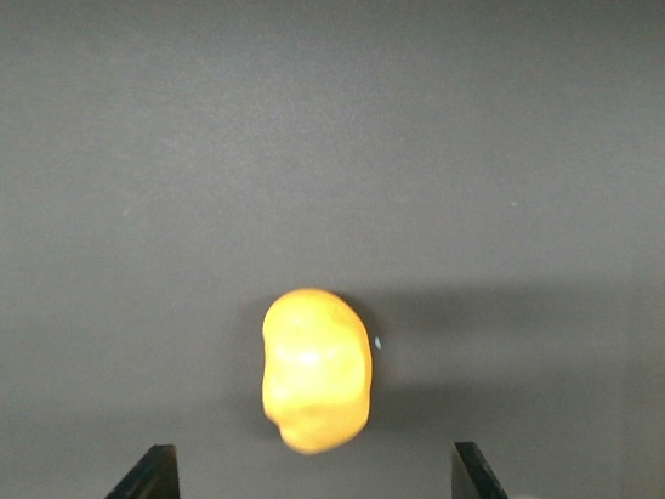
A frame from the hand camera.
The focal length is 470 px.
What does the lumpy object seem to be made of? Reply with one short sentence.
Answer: It seems to be made of smooth, shiny plastic.
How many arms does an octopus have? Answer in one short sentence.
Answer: An octopus has eight arms.
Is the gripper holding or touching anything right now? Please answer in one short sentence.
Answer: No, the gripper's fingers are open and not holding anything.
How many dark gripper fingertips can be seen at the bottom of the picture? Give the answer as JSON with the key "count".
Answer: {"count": 2}
What's the left-right and up-down distance between where the gripper is pointing and the spot near (316, 386) (mm)? Answer in JSON. Use signs: + is right and down.
Answer: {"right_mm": -6, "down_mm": -6}
